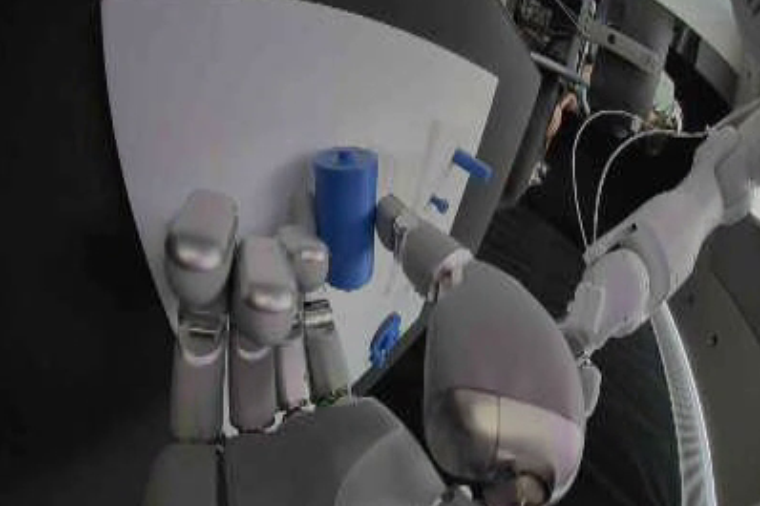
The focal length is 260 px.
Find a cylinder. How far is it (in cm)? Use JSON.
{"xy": [344, 178], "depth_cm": 12.3}
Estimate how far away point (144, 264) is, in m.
0.10
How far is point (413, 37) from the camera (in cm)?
14.5
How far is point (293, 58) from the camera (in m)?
0.10
